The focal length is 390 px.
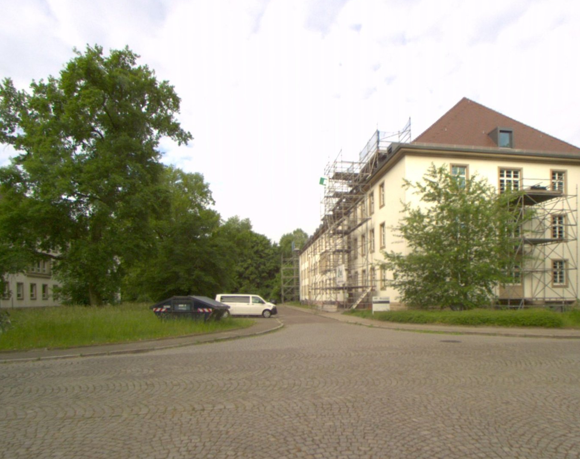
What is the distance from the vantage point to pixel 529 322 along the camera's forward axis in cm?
1596

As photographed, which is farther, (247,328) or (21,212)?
(21,212)

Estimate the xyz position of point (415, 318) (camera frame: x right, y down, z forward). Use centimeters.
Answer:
(691, 477, 2002)

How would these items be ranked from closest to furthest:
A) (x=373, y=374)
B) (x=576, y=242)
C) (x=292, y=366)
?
(x=373, y=374) → (x=292, y=366) → (x=576, y=242)

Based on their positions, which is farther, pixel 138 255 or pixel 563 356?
pixel 138 255

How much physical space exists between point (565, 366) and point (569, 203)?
26.3 m

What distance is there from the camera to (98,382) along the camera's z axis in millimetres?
7819

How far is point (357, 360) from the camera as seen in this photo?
375 inches

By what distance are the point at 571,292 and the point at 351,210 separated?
2133cm

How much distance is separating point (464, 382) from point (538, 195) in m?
23.3

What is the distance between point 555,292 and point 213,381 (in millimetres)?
29844

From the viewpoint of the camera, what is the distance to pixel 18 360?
11899 millimetres

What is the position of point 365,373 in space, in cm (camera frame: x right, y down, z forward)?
(166, 309, 786)

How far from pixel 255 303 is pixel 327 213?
1446 cm

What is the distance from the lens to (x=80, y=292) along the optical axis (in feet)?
137

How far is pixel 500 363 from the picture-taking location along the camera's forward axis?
8566 millimetres

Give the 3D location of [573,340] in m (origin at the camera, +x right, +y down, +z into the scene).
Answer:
(11.05, 4.20, 13.56)

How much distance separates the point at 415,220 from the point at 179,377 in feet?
61.7

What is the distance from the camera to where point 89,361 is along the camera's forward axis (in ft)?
38.6

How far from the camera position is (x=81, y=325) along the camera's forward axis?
49.0 ft

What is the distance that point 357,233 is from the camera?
41.4 metres

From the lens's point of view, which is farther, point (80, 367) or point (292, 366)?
point (80, 367)

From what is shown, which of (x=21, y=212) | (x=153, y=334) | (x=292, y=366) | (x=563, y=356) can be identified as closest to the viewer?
(x=292, y=366)
